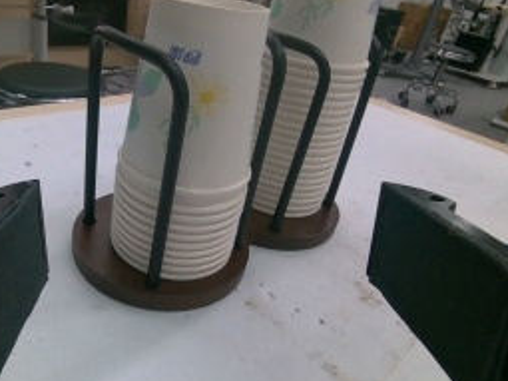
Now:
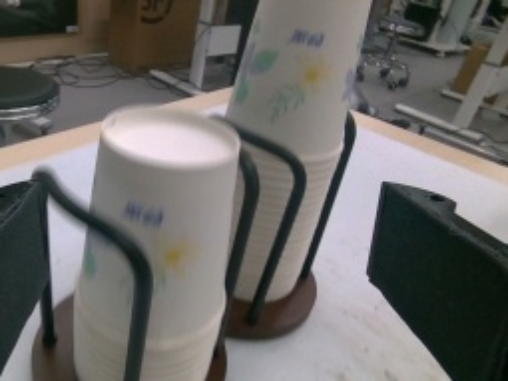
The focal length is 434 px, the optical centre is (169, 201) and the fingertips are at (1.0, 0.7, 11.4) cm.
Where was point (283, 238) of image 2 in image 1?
[306, 140]
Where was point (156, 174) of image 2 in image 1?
[199, 13]
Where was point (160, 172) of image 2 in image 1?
[203, 10]
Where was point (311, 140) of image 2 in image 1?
[338, 50]
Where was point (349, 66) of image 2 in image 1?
out of view
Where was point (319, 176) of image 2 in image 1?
[344, 87]
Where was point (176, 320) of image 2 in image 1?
[205, 169]
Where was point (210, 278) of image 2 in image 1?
[237, 133]
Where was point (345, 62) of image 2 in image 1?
out of view
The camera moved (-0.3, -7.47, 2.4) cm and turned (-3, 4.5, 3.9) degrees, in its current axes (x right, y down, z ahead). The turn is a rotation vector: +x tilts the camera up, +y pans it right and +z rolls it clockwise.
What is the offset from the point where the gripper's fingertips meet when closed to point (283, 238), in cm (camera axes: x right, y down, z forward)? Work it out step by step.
In image 1: (306, 140)
Lens distortion: small
Without the rotation = (306, 140) rotated by (3, -4.5, -3.9) degrees = (265, 110)
Disparity in y = 110 − 238 = -128 px
Pixels from centre = 110 − 201 = -91 px
Depth = (focal length × move down − pixels from centre × move ahead) ÷ disparity = (434 × (-7.47) − (-91) × 2.4) ÷ (-128) = (-3241.98 − (-218.4)) ÷ (-128) = -3023.58 ÷ (-128) = 23.6 cm
Right of the camera = (x − centre x) × depth ÷ focal length = (283 − 169) × 23.6 ÷ 434 = 6.2 cm
Down from the camera = (y − centre y) × depth ÷ focal length = (238 − 201) × 23.6 ÷ 434 = 2.0 cm
From the fingertips = (right, down, depth) − fingertips = (6.2, 2.0, 23.6) − (1.0, 0.7, 11.4) = (5.2, 1.3, 12.2) cm
Between the fingers? no
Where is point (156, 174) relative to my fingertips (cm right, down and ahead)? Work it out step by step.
In image 1: (199, 13)
Lens distortion: small
Without the rotation = (199, 13) rotated by (3, -4.5, -3.9) degrees = (151, -15)
Disparity in y = -15 − 174 = -189 px
Pixels from centre = -15 − 201 = -216 px
Depth = (focal length × move down − pixels from centre × move ahead) ÷ disparity = (434 × (-7.47) − (-216) × 2.4) ÷ (-189) = (-3241.98 − (-518.4)) ÷ (-189) = -2723.58 ÷ (-189) = 14.4 cm
Right of the camera = (x − centre x) × depth ÷ focal length = (156 − 169) × 14.4 ÷ 434 = -0.4 cm
Down from the camera = (y − centre y) × depth ÷ focal length = (174 − 201) × 14.4 ÷ 434 = -0.9 cm
From the fingertips = (right, down, depth) − fingertips = (-0.4, -0.9, 14.4) − (1.0, 0.7, 11.4) = (-1.4, -1.6, 3.0) cm
Between the fingers? no
